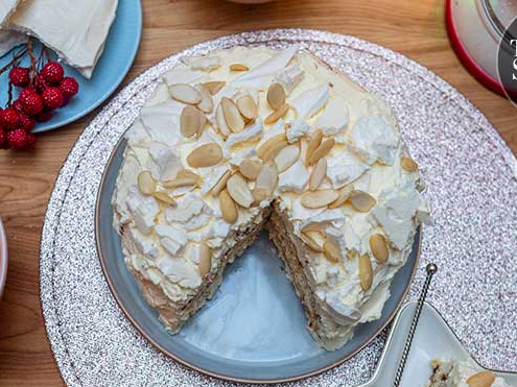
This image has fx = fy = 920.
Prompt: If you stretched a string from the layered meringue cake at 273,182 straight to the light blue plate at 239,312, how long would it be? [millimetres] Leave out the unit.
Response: 112

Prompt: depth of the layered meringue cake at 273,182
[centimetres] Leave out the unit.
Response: 59.6

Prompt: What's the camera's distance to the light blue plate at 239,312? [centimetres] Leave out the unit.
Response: 66.4

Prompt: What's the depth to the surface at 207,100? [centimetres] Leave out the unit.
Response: 60.1

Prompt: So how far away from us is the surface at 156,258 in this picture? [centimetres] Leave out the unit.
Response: 59.5

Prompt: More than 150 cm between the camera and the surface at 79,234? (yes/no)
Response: No

